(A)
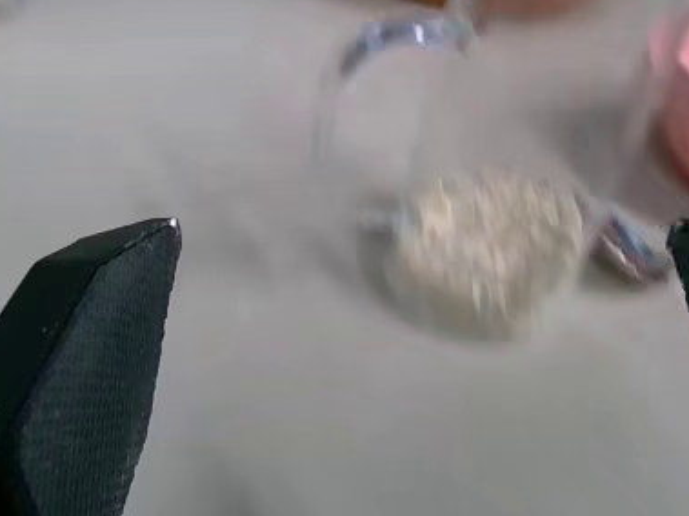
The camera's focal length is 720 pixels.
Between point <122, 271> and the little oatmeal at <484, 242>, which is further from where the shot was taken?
Farther: the little oatmeal at <484, 242>
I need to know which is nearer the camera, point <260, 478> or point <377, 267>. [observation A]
Point <260, 478>, it seems.
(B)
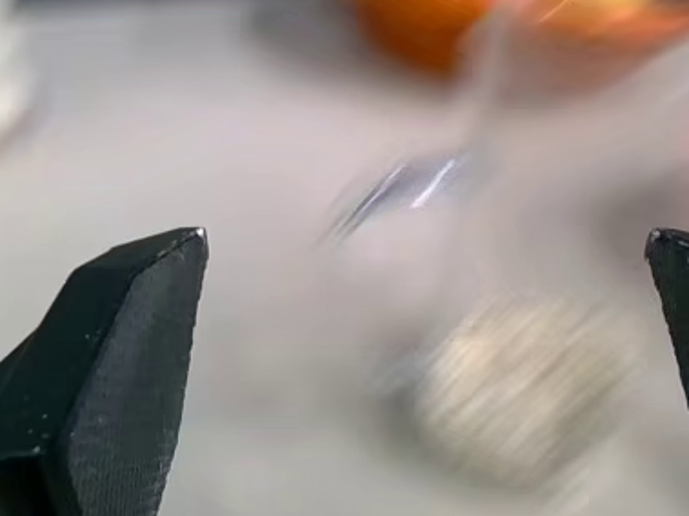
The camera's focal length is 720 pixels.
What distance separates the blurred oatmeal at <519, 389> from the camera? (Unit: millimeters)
About 203 mm.
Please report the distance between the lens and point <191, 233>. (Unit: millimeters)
Approximately 100 mm.
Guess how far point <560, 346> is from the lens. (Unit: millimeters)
210 mm or so.
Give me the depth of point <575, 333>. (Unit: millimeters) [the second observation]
Roughly 213 mm from the viewpoint.
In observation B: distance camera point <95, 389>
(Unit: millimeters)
Looks like 65 mm.
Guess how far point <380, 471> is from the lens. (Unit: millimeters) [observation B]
Close to 186 mm.
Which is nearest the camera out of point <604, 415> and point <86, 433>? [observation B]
That would be point <86, 433>.
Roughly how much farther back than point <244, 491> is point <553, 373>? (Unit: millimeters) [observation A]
Around 44 mm deeper.
